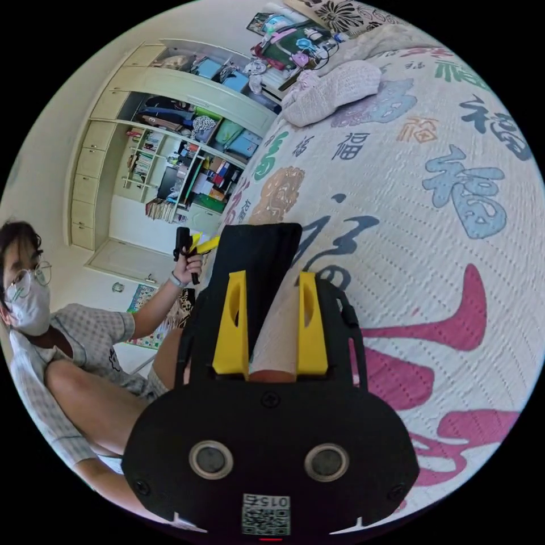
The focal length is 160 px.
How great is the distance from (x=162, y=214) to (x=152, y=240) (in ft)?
2.787

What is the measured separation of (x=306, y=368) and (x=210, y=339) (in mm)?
46

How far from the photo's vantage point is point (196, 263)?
47.5 centimetres

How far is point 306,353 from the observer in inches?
2.54

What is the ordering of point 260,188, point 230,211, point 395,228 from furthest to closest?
point 230,211
point 260,188
point 395,228

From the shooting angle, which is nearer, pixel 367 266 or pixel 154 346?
pixel 367 266

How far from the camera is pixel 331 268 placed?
129mm

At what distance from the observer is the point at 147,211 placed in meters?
1.603

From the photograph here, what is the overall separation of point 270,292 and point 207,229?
2.214m

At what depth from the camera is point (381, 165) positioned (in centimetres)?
10.4

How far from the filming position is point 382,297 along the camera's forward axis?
88 mm

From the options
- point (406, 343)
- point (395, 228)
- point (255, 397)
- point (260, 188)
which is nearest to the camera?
point (255, 397)

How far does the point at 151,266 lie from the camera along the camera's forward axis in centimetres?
213.7

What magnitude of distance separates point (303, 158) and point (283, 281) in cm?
21.0

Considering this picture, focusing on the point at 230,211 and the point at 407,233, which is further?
the point at 230,211

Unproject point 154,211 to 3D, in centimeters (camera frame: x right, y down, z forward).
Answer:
(-156.4, -86.6, 163.1)

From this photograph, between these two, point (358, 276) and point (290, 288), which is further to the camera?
point (290, 288)

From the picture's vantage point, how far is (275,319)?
0.171 metres

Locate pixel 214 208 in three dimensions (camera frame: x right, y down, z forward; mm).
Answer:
(-822, -956, 1994)

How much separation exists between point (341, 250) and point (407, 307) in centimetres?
6.9

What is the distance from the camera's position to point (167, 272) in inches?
89.31

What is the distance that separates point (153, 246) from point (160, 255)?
199mm

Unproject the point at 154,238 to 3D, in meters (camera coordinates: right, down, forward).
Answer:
(-2.053, -0.681, 2.234)
